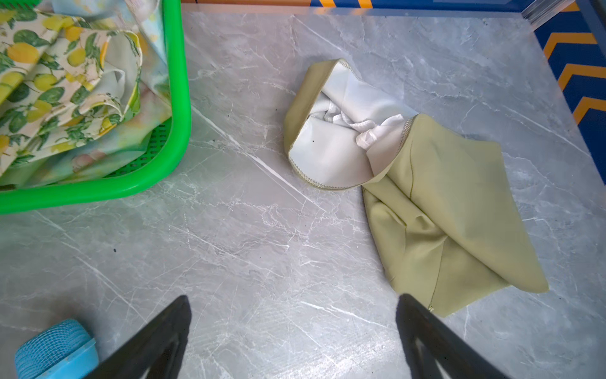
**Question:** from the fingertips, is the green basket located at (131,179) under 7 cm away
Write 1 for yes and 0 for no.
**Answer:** 0

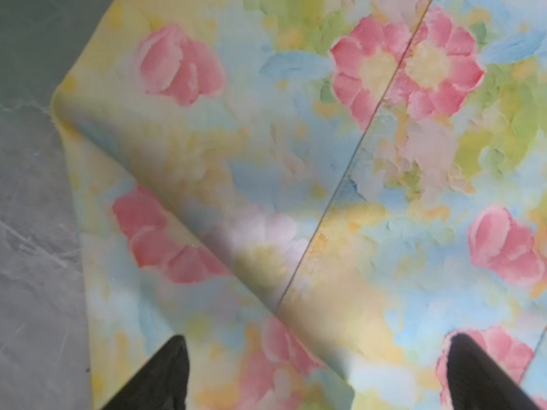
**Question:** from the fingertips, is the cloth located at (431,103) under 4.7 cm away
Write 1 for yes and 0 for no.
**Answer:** 0

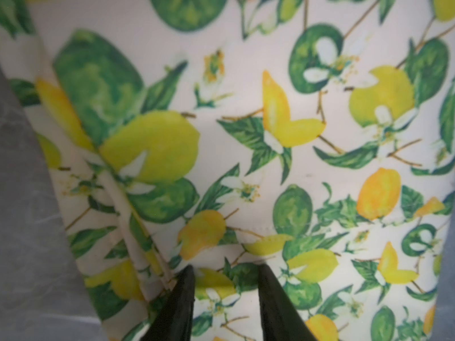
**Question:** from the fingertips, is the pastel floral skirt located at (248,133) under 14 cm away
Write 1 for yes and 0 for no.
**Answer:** 1

